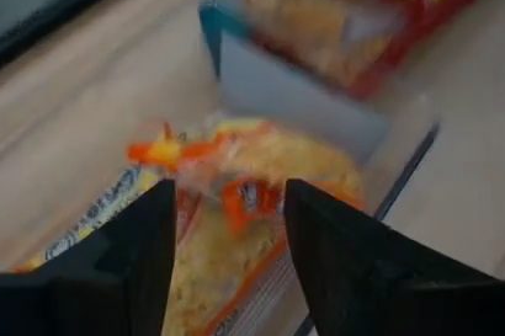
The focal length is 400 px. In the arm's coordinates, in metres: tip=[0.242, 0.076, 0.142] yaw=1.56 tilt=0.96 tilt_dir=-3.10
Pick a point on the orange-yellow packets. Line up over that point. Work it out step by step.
Orange-yellow packets: at (248, 171)
Where the gripper would land: (235, 298)
Error right in the image ≈ 0.008 m
Error up in the image ≈ 0.044 m
Image right, in the arm's axes = (cos(yaw), sin(yaw)) = (cos(1.56), sin(1.56)) = (0.011, 1.000)
Image up, in the arm's axes = (-sin(yaw), cos(yaw)) = (-1.000, 0.011)
Move = error right × image right + error up × image up = 0.008 × (0.011, 1.000) + 0.044 × (-1.000, 0.011) = (-0.044, 0.008) m
Goal = tip + move = (0.242, 0.076) + (-0.044, 0.008) = (0.198, 0.084) m
Distance to move = √((-0.044)² + 0.008²) = 0.045 m
Lined up before the move (within 0.02 m)? 0.045 ≥ 0.02, so no
